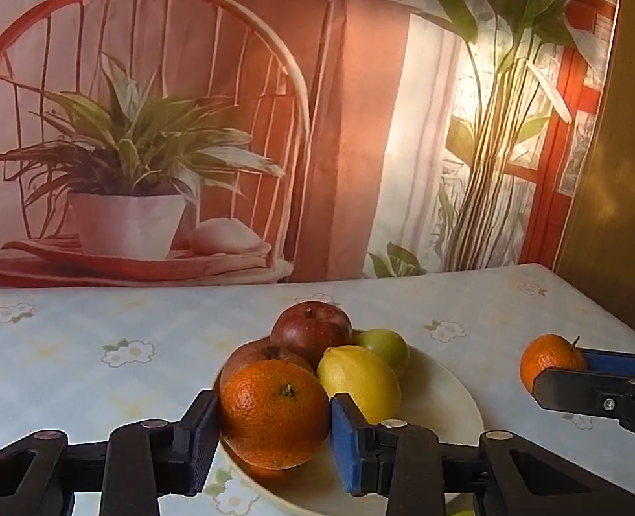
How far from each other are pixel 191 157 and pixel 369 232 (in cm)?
26.9

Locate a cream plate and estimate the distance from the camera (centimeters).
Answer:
[460, 413], 34.1 centimeters

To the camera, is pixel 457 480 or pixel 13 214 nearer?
pixel 457 480

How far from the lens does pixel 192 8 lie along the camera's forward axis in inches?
17.98

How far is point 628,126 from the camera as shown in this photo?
67.8 centimetres

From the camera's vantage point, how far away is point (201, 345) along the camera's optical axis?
406 millimetres

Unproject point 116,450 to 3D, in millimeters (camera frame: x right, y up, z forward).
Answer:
(-39, -38, 84)

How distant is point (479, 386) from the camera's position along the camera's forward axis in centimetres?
40.4

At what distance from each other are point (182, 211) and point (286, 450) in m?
0.46

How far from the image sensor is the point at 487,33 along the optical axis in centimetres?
58.5

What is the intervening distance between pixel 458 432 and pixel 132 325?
292 millimetres

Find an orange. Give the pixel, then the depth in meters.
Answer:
[275,413], 0.138 meters

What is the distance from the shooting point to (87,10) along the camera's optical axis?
0.42 m

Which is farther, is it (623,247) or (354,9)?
(623,247)

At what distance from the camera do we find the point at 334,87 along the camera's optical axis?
0.56m

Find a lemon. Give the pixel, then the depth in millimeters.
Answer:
(363, 381), 305 millimeters

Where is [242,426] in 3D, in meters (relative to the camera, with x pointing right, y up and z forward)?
(-0.022, -0.050, 0.138)

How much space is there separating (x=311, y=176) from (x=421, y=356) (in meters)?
0.29

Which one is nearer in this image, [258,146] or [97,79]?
[97,79]

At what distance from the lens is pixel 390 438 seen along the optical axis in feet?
0.35
